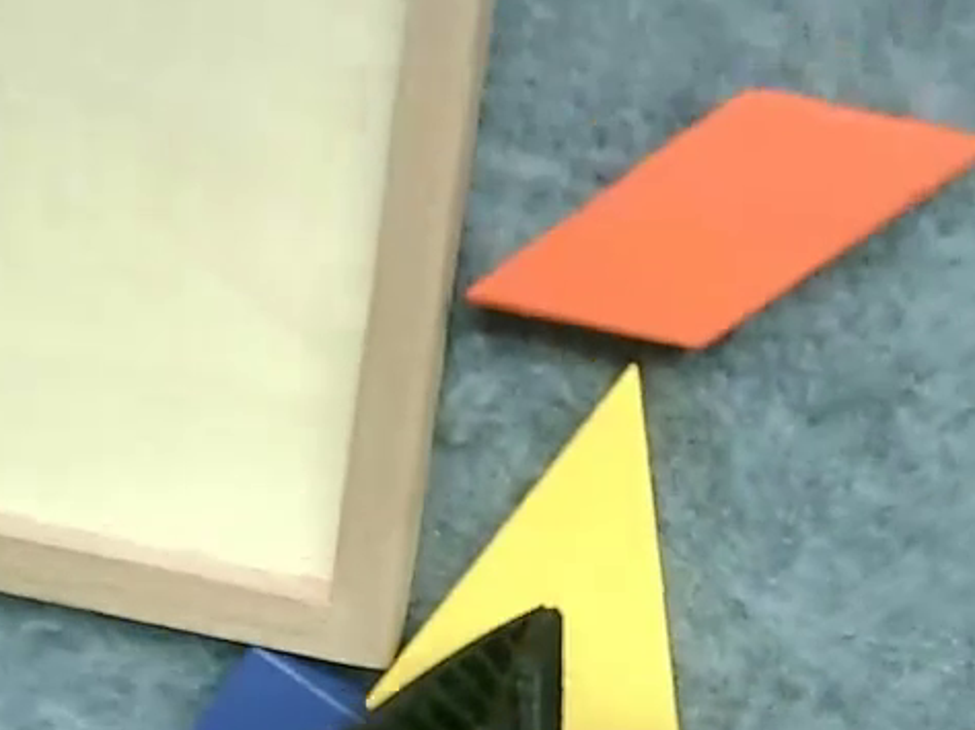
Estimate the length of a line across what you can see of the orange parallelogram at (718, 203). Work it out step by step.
Actual size: about 2.6 cm
Endpoints: (673, 136), (781, 294)
Size in pixels = sqrt((781 - 673)^2 + (294 - 136)^2) = 191 px
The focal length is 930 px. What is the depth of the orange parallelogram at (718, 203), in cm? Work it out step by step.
Depth = focal length * actual size / size in pixels = 930 * 2.6 / 191 = 12.7 cm
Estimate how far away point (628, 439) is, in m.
0.139
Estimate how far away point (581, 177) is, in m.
0.136
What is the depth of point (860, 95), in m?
0.132
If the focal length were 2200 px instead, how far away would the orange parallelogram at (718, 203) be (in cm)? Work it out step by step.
Depth = focal length * actual size / size in pixels = 2200 * 2.6 / 191 = 29.9 cm
